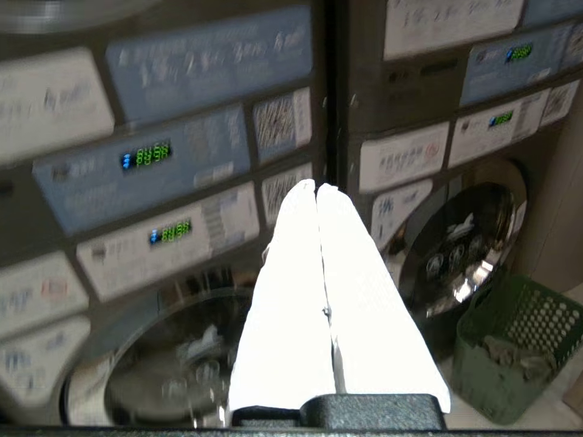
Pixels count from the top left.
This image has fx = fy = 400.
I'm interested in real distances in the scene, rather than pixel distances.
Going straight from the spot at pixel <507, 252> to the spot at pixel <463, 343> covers thirty-one centimetres.
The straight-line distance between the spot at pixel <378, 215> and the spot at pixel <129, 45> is fifty-seven centimetres.
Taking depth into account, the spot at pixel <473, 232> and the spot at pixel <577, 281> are eighty-eight centimetres apart.
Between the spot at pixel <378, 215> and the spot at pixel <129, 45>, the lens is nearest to the spot at pixel <129, 45>.
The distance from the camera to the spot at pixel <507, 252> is one hundred twenty-three centimetres.
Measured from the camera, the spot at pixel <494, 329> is one hundred forty-seven centimetres away.
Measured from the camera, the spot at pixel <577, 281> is one hundred sixty-two centimetres away.
